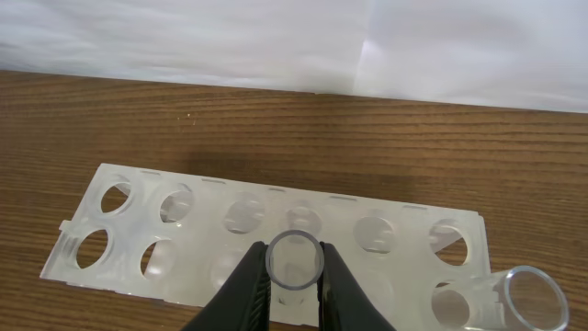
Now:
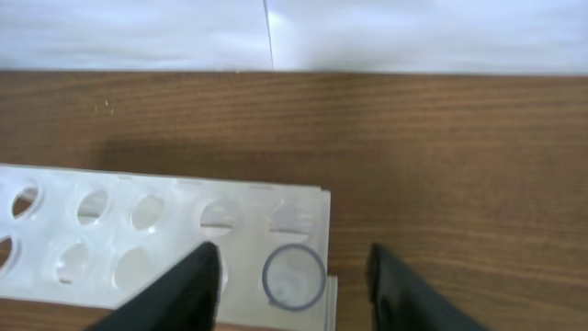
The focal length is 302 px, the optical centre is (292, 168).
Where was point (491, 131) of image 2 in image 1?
[574, 168]
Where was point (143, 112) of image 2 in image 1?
[225, 126]
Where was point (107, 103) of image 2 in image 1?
[189, 114]
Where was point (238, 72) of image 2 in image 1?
[317, 93]
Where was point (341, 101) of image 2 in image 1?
[420, 128]
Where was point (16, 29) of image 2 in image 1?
[117, 42]
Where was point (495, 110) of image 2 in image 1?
[577, 147]
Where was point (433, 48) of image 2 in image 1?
[517, 83]
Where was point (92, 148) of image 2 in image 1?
[175, 157]
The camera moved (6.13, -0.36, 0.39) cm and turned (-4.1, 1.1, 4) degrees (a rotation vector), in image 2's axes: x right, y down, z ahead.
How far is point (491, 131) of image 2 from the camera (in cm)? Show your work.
Same point in image 1: (574, 168)
Lens distortion: small
Without the rotation = (574, 168) rotated by (4.1, -1.1, -4) degrees = (563, 127)
Shift in x = 563 - 491 = 72 px
Pixels from centre = 563 - 292 = 271 px
Depth = (focal length · move right - pixels from centre · move ahead) / shift = (302 · 6.13 - 271 · 0.39) / 72 = (1851.26 - 105.69) / 72 = 1745.57 / 72 = 24.2 cm
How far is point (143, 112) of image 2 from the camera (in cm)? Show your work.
Same point in image 1: (225, 126)
Lens distortion: small
Without the rotation = (225, 126) rotated by (4.1, -1.1, -4) degrees = (214, 109)
Shift in x = 214 - 143 = 71 px
Pixels from centre = 214 - 292 = -78 px
Depth = (focal length · move right - pixels from centre · move ahead) / shift = (302 · 6.13 - (-78) · 0.39) / 71 = (1851.26 - (-30.42)) / 71 = 1881.68 / 71 = 26.5 cm
